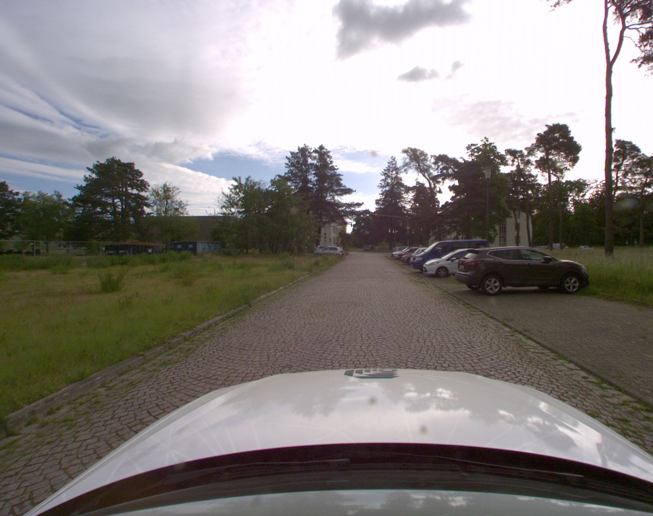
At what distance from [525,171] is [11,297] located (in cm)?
7093

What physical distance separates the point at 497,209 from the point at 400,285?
1751 inches

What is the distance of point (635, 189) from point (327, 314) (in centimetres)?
7369

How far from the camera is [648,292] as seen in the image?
777cm

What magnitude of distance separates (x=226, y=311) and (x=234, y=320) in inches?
27.1

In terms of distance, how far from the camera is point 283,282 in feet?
45.1

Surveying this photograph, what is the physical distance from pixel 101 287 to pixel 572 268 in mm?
16512

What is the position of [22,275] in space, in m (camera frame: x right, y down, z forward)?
(-14.86, 0.80, 18.28)

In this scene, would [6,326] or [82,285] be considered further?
[82,285]

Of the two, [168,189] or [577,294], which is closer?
[577,294]

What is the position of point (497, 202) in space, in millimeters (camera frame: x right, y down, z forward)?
(27065, -8520, 47874)

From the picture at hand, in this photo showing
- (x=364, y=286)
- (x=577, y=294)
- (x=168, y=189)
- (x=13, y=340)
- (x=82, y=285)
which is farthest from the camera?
(x=168, y=189)

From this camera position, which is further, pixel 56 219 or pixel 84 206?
pixel 56 219

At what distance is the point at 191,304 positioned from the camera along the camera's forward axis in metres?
8.58

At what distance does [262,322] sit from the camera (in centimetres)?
697

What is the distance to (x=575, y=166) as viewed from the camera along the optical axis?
130 ft

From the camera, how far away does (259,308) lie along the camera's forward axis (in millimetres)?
8909

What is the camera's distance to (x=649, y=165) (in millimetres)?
49276

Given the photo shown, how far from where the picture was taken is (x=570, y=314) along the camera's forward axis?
6.78 m

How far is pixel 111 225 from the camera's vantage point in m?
63.9

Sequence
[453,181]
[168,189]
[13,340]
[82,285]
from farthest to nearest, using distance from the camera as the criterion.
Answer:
1. [168,189]
2. [453,181]
3. [82,285]
4. [13,340]

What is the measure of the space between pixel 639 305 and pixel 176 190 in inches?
3012

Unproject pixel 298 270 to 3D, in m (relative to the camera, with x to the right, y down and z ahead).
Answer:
(-1.44, 0.70, 18.69)
